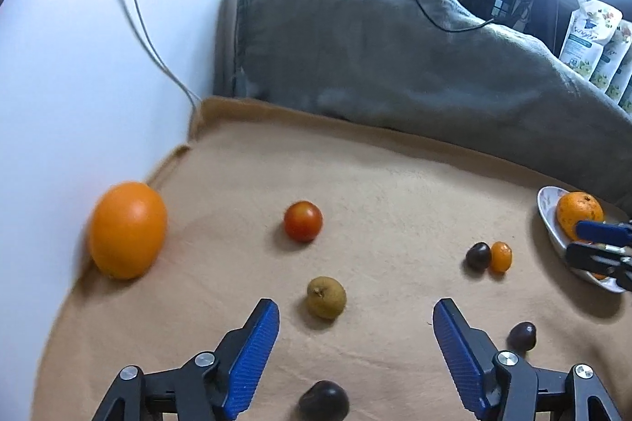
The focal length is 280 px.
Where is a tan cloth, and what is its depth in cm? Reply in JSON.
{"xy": [407, 181], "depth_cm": 29.9}
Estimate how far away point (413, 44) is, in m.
0.262
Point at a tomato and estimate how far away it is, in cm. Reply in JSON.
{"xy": [303, 221], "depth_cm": 20.8}
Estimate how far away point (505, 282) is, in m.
0.229
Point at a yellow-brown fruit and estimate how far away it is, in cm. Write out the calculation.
Pixel: (326, 302)
Opposite edges: (321, 319), (330, 277)
Size in pixels = √((330 - 321)² + (319 - 277)²) = 43 px
Physical size ≈ 2.7 cm
Distance from the camera = focal length · physical size / size in pixels = 280 · 2.7 / 43 = 17.6 cm
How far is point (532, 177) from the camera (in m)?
0.358
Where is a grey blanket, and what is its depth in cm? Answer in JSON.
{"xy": [407, 54], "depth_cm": 27.0}
